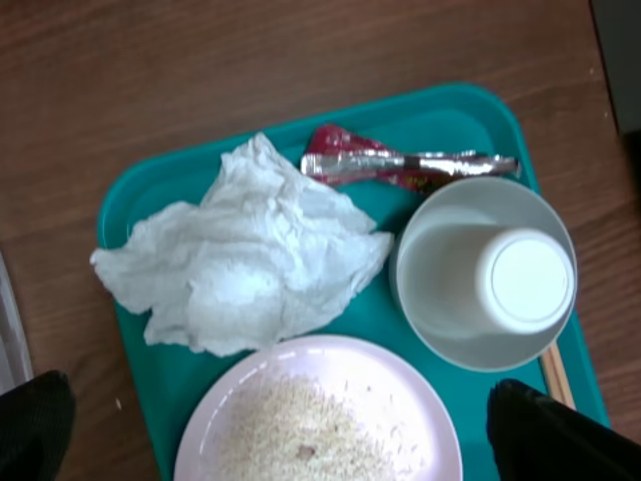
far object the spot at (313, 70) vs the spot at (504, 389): spot at (313, 70)
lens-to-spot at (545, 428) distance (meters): 0.080
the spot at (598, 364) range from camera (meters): 0.343
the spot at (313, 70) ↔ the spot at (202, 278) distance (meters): 0.170
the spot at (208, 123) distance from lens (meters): 0.300
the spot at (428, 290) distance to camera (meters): 0.268
